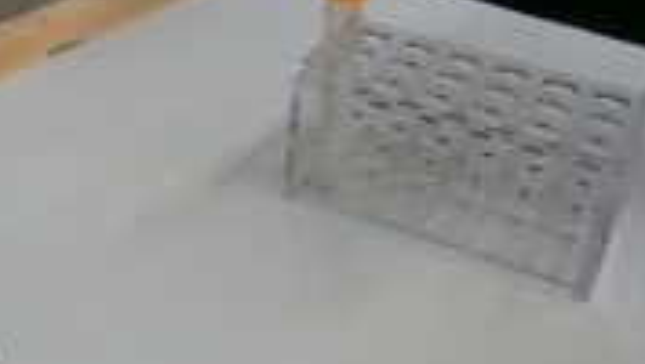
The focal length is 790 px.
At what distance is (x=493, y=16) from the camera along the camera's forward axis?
24.55 inches

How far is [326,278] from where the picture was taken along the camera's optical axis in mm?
359

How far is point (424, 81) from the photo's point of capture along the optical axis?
14.98 inches

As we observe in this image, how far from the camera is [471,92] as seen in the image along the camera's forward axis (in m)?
0.374

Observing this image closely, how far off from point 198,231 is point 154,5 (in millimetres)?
317

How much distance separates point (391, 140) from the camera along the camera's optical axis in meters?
0.372

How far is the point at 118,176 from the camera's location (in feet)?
1.335

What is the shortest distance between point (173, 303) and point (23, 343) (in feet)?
0.203

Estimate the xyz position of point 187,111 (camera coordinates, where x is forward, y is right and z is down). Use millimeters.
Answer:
(465, -80, -42)

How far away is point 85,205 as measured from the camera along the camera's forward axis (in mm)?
384

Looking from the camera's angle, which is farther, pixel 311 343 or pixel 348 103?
pixel 348 103

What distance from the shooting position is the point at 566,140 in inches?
13.55

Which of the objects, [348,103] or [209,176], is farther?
[209,176]

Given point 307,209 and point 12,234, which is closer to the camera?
point 12,234

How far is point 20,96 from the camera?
1.516 ft

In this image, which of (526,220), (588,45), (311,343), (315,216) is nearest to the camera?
(311,343)

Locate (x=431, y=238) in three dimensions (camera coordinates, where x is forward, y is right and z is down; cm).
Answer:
(38.6, 5.2, 2.7)

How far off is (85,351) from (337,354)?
0.328 ft

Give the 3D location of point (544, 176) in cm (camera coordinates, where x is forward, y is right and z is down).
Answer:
(34.9, 9.6, -0.3)

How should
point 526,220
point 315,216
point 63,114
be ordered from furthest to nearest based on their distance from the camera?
point 63,114, point 315,216, point 526,220

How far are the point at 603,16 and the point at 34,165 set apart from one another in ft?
2.820

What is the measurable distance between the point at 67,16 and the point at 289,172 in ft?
0.997

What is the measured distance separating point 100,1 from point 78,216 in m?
0.308
